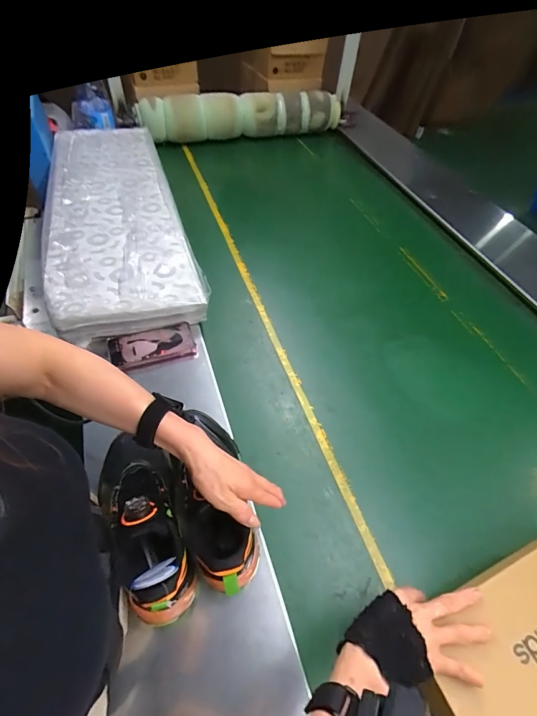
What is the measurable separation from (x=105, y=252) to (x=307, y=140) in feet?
3.479

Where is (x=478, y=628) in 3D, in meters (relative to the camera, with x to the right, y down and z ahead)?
(0.228, 0.294, 0.387)

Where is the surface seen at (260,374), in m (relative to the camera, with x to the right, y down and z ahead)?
(-0.016, 0.034, 0.732)

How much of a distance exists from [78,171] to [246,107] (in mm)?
717

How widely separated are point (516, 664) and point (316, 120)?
1694 millimetres

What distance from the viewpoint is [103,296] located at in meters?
0.717

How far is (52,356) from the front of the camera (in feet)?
1.273

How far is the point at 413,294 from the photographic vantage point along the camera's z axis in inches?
42.19

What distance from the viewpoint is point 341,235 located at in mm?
1132

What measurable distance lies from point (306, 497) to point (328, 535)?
0.214 ft

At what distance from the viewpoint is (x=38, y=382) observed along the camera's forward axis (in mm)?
387

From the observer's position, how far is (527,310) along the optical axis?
811mm

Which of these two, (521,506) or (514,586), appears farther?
(521,506)

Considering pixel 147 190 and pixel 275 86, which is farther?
pixel 275 86

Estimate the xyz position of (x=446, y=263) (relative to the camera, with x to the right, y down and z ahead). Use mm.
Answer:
(523, -278, 1044)

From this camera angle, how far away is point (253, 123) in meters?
1.460

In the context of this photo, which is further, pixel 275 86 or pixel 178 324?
pixel 275 86

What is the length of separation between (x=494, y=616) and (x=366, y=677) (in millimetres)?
171

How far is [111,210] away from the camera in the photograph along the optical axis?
90.5 cm

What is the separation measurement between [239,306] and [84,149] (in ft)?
2.472

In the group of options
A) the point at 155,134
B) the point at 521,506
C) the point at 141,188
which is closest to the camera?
the point at 521,506

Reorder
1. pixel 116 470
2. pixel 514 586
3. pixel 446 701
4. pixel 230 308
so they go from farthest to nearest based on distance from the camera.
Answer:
pixel 230 308 > pixel 116 470 > pixel 514 586 > pixel 446 701

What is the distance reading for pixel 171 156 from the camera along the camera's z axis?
4.137 ft
